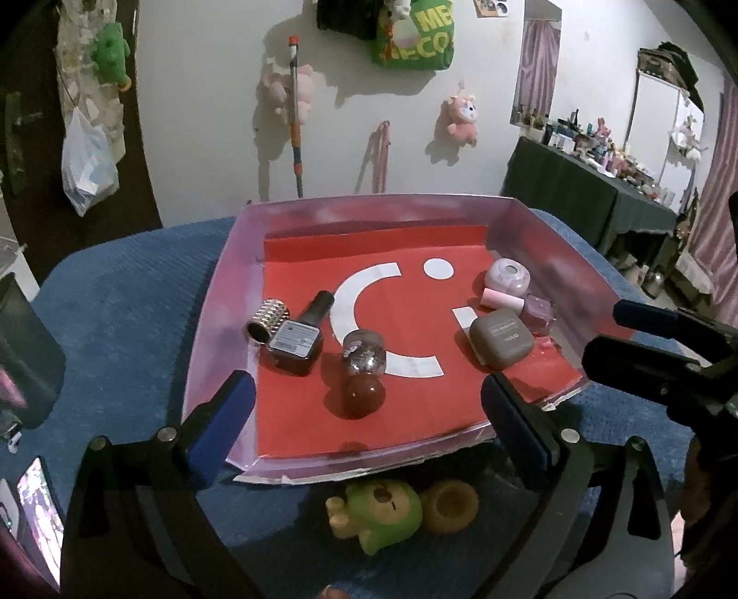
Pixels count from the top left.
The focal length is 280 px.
How far is point (284, 333) from me, looking through this camera (centimeters)?
Answer:
roughly 19.8 centimetres
Tell me: point (335, 175) or point (488, 415), which is nearer the camera?
Answer:
point (488, 415)
Point (399, 453) is it farther from camera than point (465, 80)?
Answer:
no
Determine whether point (454, 455) is located at a distance greater than 30 centimetres from the camera.
Answer:
no
So how far away from us is point (221, 406) in this picture (centimeters)?
Answer:
roughly 8.0 centimetres
